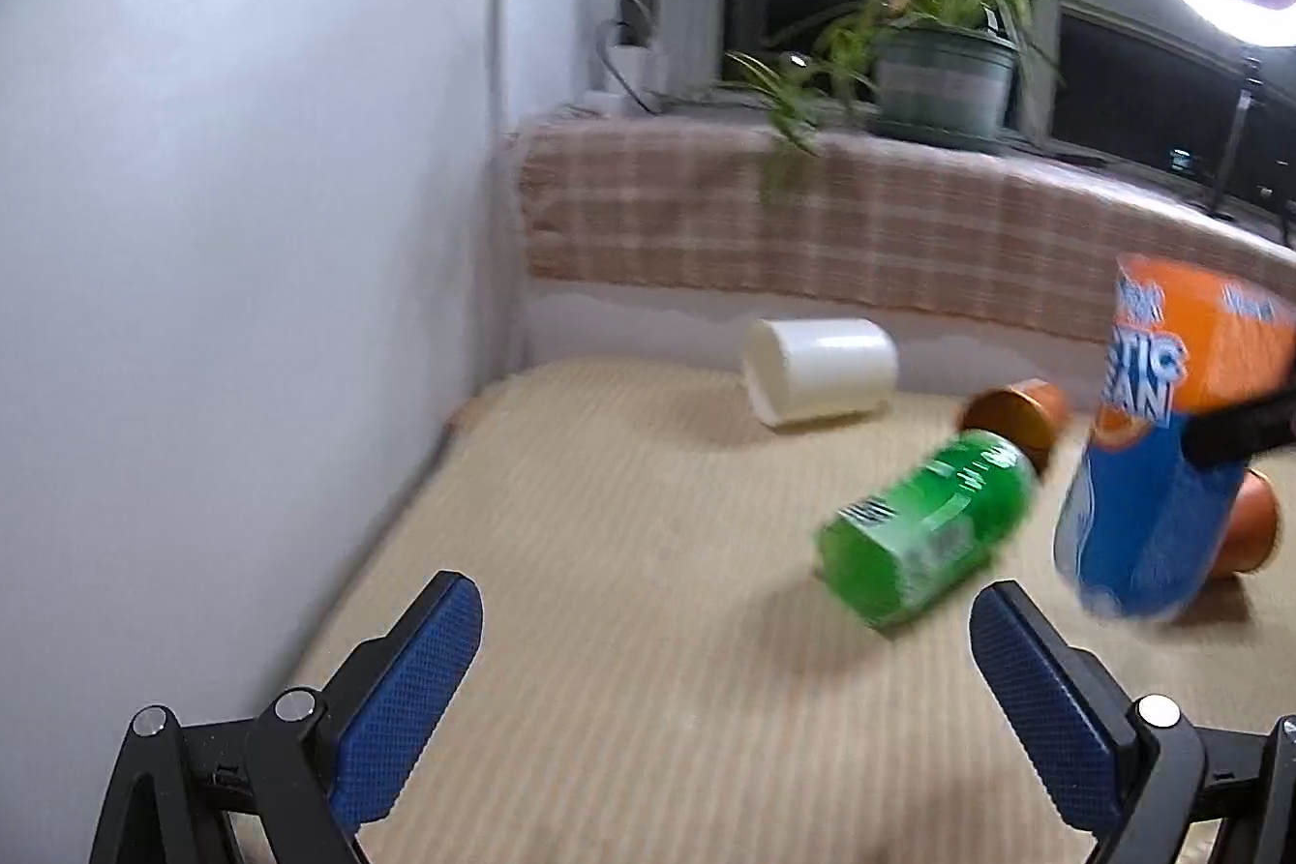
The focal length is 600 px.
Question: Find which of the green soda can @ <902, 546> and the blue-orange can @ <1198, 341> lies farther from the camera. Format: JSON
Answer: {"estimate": "green soda can"}

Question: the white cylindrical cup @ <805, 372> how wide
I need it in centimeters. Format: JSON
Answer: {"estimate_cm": 6.7}

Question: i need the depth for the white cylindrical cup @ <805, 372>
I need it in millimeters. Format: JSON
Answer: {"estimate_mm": 385}

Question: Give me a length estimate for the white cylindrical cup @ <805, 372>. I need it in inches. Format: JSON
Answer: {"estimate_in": 4.4}

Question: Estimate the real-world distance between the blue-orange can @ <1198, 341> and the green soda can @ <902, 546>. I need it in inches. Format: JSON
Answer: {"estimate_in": 6.0}

